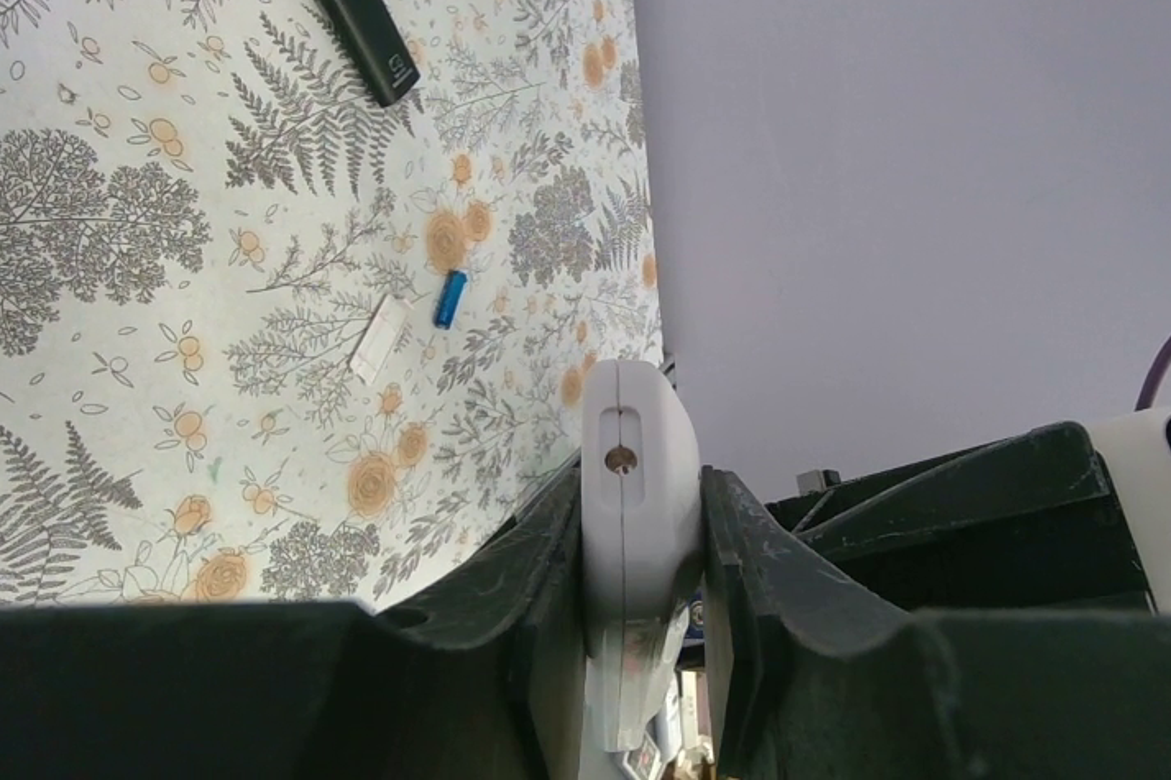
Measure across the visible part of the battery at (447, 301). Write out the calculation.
True size ≈ 4.2 cm
Edge pixels: (439, 328), (458, 272)
Size in pixels = √((458 - 439)² + (328 - 272)²) = 59 px
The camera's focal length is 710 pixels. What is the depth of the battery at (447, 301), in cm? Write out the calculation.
Depth = focal length · true size / size in pixels = 710 · 4.2 / 59 = 50.5 cm
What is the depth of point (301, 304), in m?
0.39
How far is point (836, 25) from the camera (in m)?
0.70
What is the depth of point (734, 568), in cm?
9.1
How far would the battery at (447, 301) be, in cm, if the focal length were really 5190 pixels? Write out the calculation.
Depth = focal length · true size / size in pixels = 5190 · 4.2 / 59 = 369.5 cm
